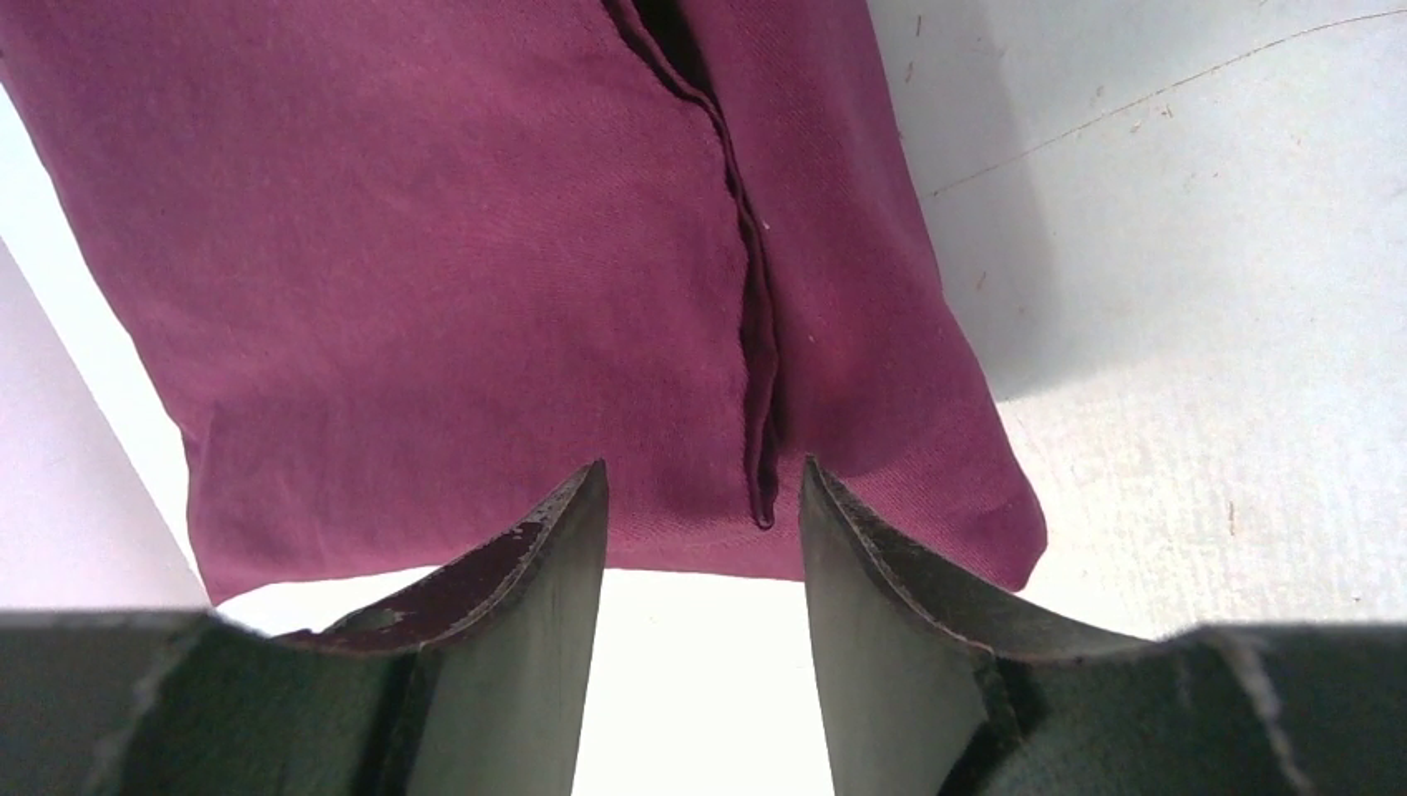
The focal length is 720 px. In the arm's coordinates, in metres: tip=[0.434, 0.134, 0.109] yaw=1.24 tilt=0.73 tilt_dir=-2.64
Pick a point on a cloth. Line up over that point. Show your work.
Cloth: at (500, 239)
Spot straight below the gripper: (742, 448)
Offset right in the image ≈ -0.095 m
Offset up in the image ≈ 0.032 m
Image right, in the arm's axes = (cos(yaw), sin(yaw)) = (cos(1.24), sin(1.24)) = (0.325, 0.946)
Image up, in the arm's axes = (-sin(yaw), cos(yaw)) = (-0.946, 0.325)
Move = offset right * image right + offset up * image up = -0.095 * (0.325, 0.946) + 0.032 * (-0.946, 0.325) = (-0.061, -0.079) m
Goal = tip + move = (0.434, 0.134) + (-0.061, -0.079) = (0.373, 0.055) m
Distance to move = sqrt((-0.061)^2 + (-0.079)^2) = 0.100 m
Lined up to begin with (within 0.02 m)? 0.100 >= 0.02, so no
